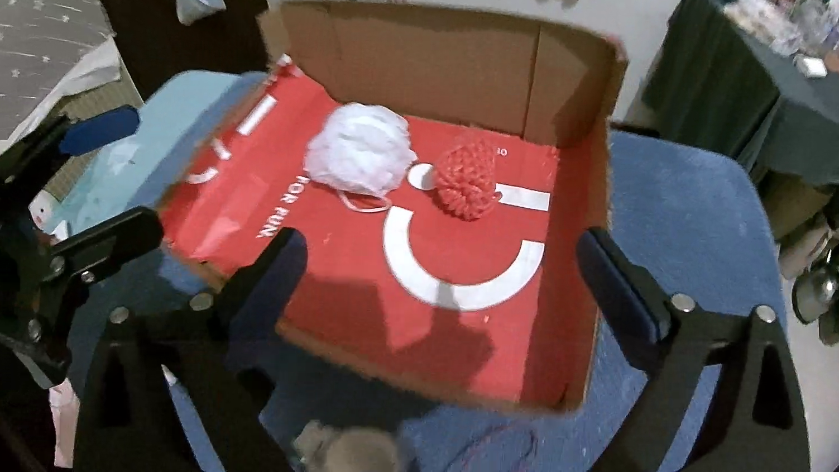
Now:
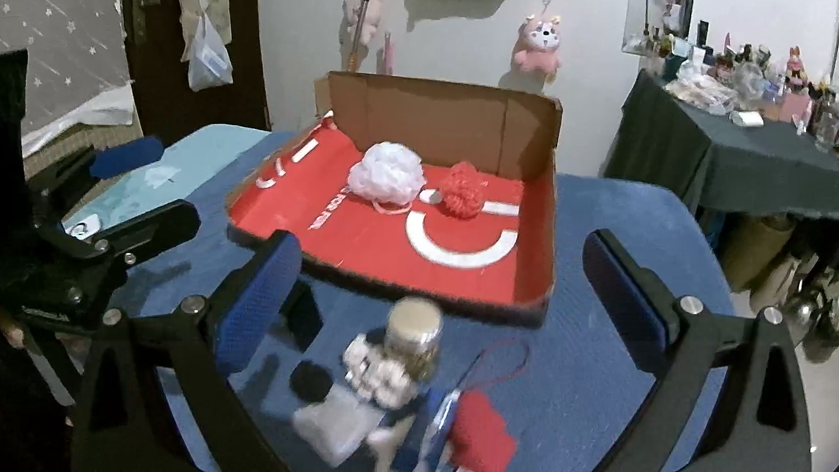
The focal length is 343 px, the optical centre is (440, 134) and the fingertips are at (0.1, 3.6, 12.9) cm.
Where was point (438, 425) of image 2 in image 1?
out of view
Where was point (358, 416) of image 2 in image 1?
out of view
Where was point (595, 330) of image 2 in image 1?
[626, 406]
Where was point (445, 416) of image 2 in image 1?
out of view
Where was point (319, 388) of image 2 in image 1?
out of view
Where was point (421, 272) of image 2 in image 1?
[400, 317]
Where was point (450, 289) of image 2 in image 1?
[435, 367]
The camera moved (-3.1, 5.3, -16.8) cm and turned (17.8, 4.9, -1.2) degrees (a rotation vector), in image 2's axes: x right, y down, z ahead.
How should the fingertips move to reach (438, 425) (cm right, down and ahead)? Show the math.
Match in image 1: out of view, so can't triangulate
Depth ≈ 17.4 cm
Right of the camera ≈ -0.2 cm
Down from the camera ≈ 20.2 cm
From the fingertips = (right, down, depth) − fingertips = (-0.2, 20.2, 17.4) − (0.1, 3.6, 12.9) = (-0.3, 16.6, 4.5) cm
Between the fingers? no
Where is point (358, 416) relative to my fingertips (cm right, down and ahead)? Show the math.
Match in image 1: out of view, so can't triangulate
Depth ≈ 18.9 cm
Right of the camera ≈ -6.3 cm
Down from the camera ≈ 21.5 cm
From the fingertips = (right, down, depth) − fingertips = (-6.3, 21.5, 18.9) − (0.1, 3.6, 12.9) = (-6.4, 17.9, 6.0) cm
Between the fingers? no
